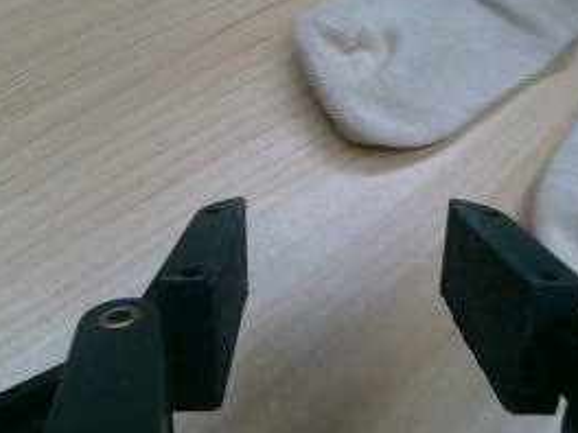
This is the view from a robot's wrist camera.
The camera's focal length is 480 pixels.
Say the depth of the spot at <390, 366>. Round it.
12 cm
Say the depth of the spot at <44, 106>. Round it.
16 cm
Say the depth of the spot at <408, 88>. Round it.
17 cm
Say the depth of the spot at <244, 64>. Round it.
17 cm
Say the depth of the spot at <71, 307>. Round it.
13 cm
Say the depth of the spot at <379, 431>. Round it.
11 cm
